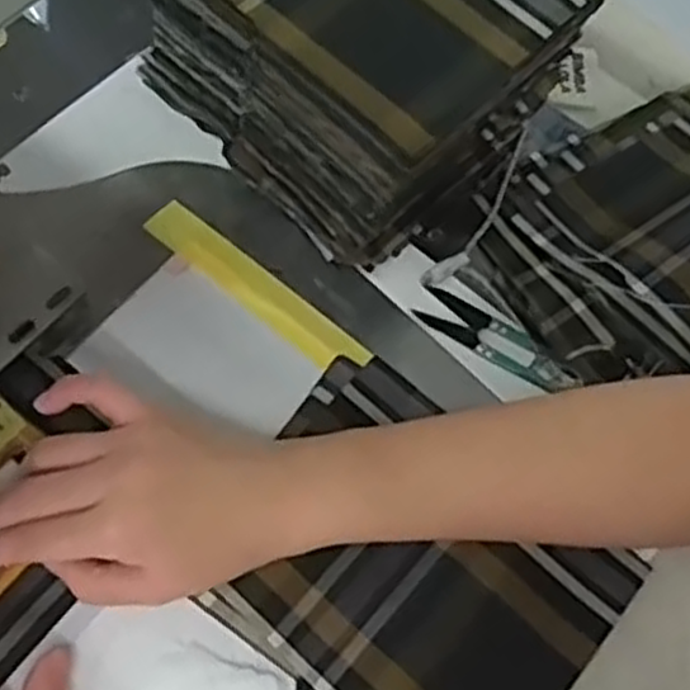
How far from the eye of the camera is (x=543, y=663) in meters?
0.430

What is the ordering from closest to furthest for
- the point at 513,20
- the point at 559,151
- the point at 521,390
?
1. the point at 513,20
2. the point at 521,390
3. the point at 559,151

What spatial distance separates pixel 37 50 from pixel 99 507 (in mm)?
299

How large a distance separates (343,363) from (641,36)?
1.031ft

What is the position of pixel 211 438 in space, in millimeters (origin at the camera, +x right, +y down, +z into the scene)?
(-60, 42, 413)

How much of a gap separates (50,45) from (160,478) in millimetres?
297

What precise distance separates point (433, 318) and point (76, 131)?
22.5 cm

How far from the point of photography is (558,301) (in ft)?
1.645

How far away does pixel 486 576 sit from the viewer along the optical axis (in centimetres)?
44.2

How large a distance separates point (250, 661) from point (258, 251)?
0.688 feet

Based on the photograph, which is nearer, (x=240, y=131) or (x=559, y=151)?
(x=240, y=131)

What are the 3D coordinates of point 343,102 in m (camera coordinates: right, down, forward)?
(-0.001, -0.104, 0.395)

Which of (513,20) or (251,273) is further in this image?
(251,273)

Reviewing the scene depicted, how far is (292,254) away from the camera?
1.628 ft

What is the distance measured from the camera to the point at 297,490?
40.7 centimetres

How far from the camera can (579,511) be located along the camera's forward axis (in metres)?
0.407

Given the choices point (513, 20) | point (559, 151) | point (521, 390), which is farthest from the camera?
point (559, 151)

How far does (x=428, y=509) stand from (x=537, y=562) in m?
0.070

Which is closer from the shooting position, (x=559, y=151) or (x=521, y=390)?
(x=521, y=390)

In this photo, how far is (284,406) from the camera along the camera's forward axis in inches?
18.40

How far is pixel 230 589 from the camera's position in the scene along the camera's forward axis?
1.393 feet

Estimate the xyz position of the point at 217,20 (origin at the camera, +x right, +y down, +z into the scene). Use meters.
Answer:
(-0.060, -0.152, 0.426)

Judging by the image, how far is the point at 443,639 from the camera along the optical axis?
0.428 metres
